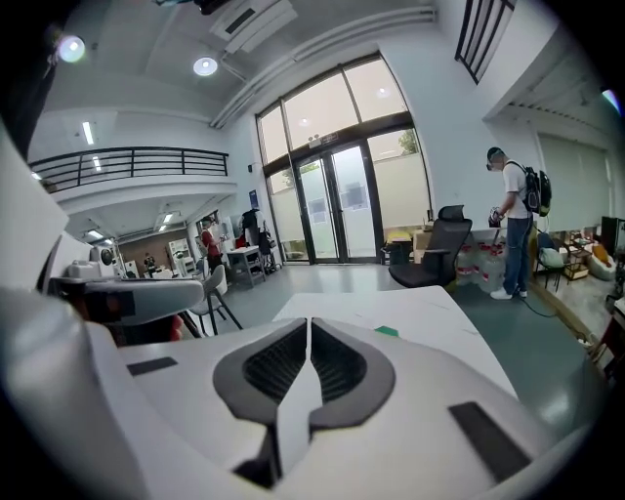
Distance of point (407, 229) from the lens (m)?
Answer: 2.378 meters.
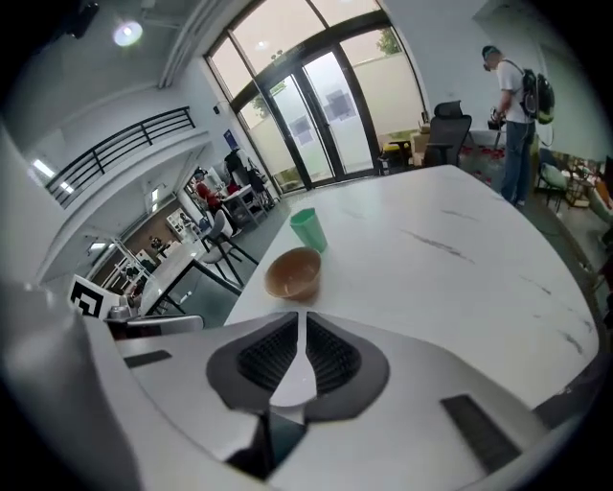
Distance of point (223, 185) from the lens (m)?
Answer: 3.472 meters.
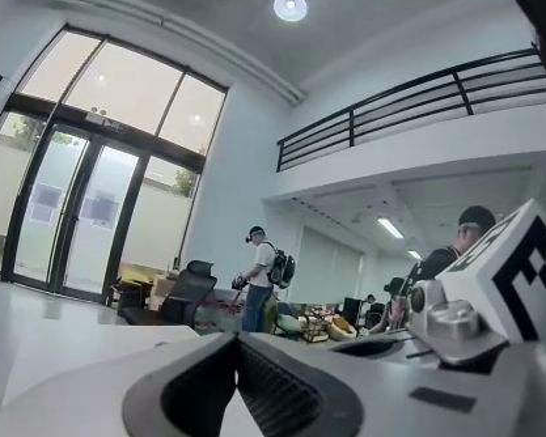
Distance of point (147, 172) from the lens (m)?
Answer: 2.670 meters.
